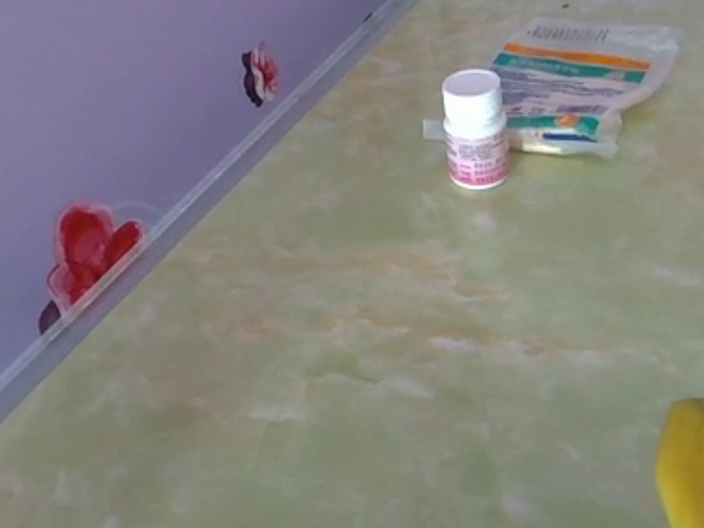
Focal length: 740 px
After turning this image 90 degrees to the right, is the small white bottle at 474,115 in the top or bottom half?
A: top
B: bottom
B
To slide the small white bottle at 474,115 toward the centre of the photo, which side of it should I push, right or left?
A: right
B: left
A
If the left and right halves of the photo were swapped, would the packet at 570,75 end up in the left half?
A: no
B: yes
B
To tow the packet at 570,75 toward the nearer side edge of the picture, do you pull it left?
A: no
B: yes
A
